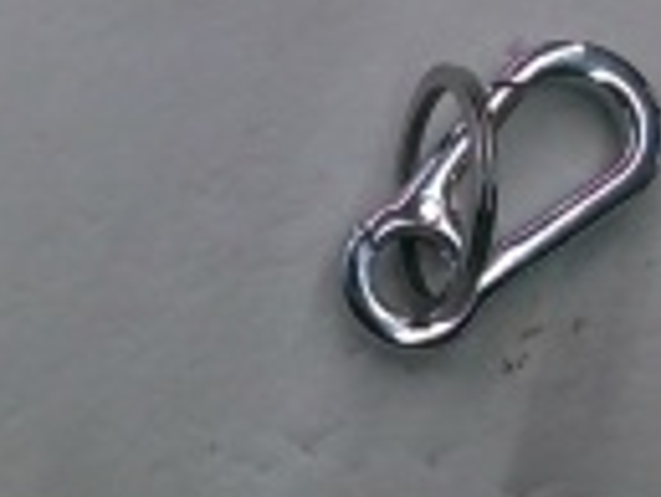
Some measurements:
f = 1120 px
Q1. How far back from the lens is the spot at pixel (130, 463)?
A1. Looks like 0.139 m.

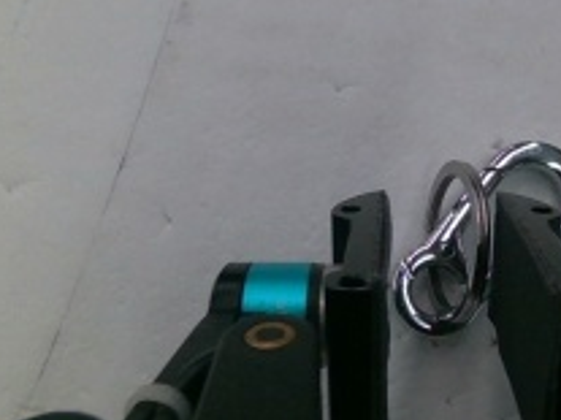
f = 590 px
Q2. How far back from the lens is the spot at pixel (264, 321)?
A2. Looks like 0.073 m.

